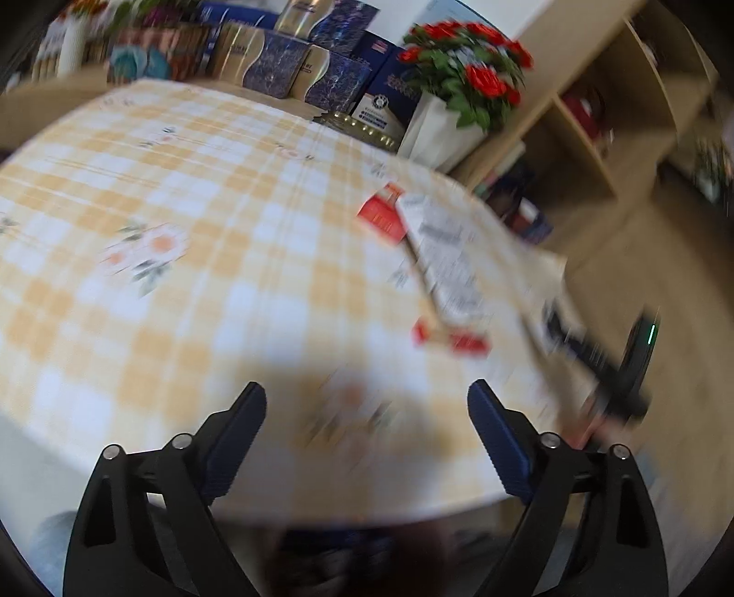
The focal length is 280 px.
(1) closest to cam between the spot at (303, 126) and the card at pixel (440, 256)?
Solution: the card at pixel (440, 256)
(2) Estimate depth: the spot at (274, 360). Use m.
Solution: 0.165 m
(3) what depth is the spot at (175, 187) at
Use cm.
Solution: 19.6 cm
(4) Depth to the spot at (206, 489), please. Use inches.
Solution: 2.1 in
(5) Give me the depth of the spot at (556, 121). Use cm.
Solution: 48.5 cm
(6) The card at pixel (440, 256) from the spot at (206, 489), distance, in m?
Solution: 0.294 m
